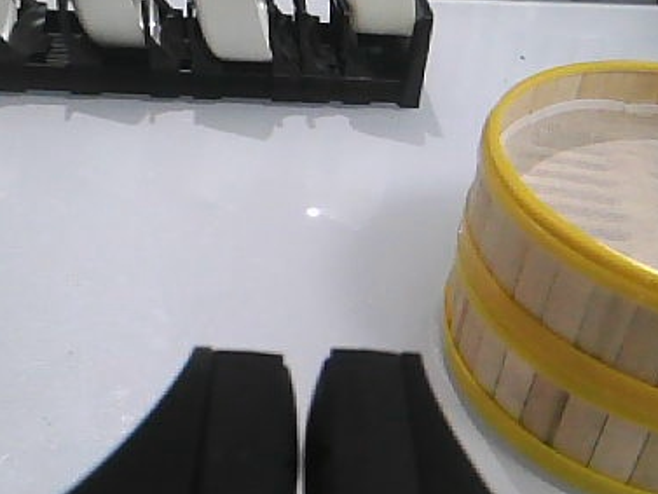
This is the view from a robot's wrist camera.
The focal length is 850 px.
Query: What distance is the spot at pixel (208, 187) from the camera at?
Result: 58.2 cm
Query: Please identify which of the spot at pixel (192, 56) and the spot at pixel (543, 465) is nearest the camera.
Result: the spot at pixel (543, 465)
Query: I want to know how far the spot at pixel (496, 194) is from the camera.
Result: 39.0 cm
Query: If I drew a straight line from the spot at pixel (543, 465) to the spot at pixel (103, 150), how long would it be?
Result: 36.6 cm
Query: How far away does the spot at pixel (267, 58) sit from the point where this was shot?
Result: 66.5 cm
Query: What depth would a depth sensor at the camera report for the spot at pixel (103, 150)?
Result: 60.4 cm
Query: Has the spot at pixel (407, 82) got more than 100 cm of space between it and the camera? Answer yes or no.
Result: no
